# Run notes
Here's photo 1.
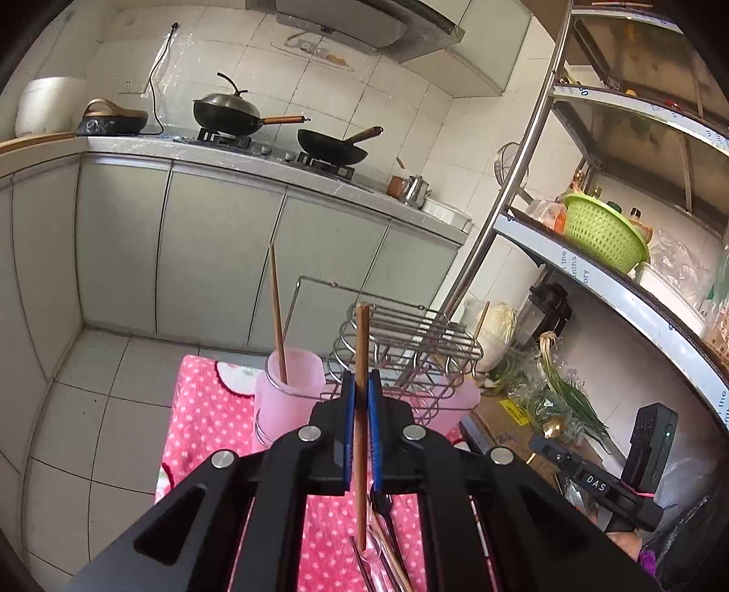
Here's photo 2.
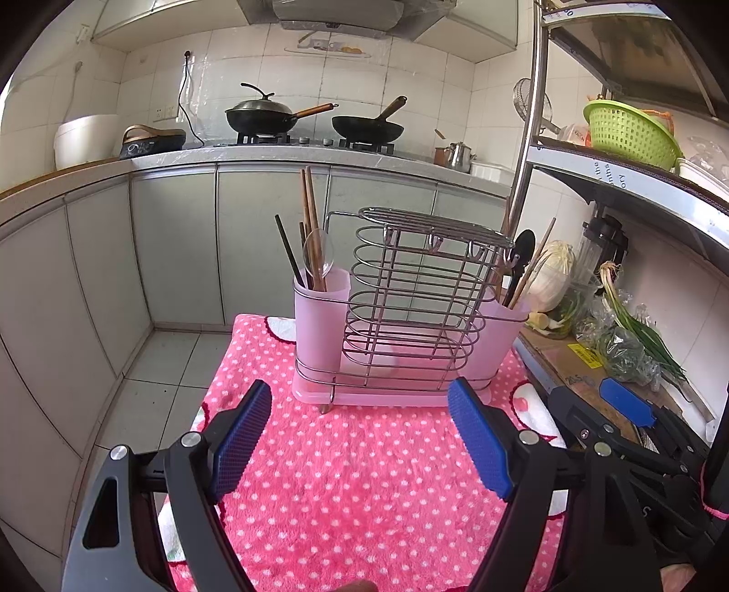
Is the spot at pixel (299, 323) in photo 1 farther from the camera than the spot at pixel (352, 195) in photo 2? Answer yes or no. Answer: yes
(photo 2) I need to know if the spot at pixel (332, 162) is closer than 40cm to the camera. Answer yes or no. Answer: no
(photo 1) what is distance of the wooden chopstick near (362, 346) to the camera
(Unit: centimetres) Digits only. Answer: 11.7
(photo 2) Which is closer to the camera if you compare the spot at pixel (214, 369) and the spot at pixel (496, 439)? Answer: spot at pixel (496, 439)
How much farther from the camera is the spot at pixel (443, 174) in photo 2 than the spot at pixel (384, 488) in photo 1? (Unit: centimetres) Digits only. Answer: 85.1
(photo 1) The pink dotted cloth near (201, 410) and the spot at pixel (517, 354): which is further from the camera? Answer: spot at pixel (517, 354)
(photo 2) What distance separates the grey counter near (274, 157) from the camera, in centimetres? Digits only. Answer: 79.3
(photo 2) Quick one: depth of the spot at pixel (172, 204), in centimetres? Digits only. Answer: 79.3
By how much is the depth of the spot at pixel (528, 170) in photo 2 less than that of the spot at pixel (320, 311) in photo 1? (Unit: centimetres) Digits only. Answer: 64.2
